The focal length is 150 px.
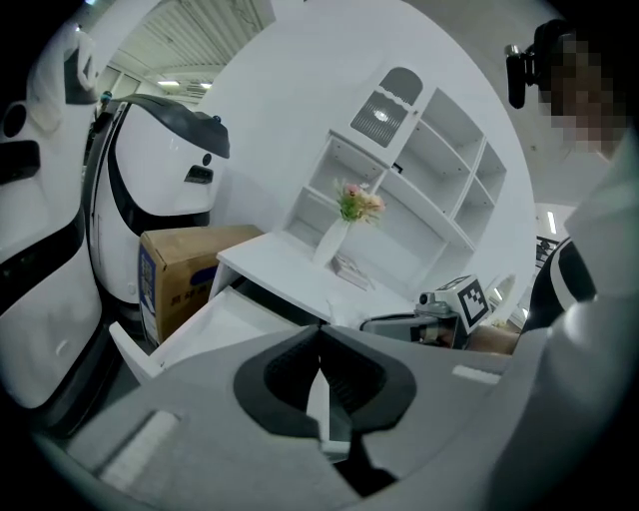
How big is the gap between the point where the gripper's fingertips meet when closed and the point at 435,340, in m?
0.174

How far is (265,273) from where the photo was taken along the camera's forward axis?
363mm

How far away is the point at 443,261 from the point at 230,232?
131.3 centimetres

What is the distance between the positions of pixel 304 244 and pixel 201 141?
66.5cm

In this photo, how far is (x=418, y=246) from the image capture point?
3.068 ft

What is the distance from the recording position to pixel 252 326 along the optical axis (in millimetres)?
431

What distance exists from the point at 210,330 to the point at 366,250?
35.52 inches

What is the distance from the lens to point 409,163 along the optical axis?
79.0 centimetres

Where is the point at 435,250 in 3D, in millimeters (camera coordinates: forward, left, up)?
(935, -836, 26)

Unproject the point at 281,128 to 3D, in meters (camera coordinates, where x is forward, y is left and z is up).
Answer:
(0.791, 0.254, 0.812)

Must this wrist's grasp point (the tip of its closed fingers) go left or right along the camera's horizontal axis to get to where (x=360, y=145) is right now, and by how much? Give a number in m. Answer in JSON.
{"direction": "right", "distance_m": 0.167}

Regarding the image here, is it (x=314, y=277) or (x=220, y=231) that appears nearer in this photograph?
(x=314, y=277)

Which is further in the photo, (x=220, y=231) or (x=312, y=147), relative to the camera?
(x=312, y=147)

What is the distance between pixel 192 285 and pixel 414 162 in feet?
4.275

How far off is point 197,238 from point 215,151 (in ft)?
1.374

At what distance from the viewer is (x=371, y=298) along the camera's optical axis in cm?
63.8

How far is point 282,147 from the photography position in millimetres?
824

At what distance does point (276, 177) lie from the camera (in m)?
0.876

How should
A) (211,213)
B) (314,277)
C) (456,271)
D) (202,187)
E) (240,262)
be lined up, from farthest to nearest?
(211,213), (456,271), (202,187), (314,277), (240,262)

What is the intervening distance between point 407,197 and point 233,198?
109.5 centimetres

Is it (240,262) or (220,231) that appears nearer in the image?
(240,262)

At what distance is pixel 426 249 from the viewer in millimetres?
937

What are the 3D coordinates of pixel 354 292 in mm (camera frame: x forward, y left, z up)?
(592, -141, -160)

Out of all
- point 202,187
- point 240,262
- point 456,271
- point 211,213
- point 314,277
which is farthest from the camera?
point 211,213

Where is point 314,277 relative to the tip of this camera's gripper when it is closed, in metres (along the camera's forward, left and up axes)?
(0.398, 0.030, -0.030)

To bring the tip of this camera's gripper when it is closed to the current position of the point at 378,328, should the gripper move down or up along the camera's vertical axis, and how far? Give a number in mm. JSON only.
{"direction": "down", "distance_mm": 50}

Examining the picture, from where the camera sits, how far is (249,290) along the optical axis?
0.546 meters
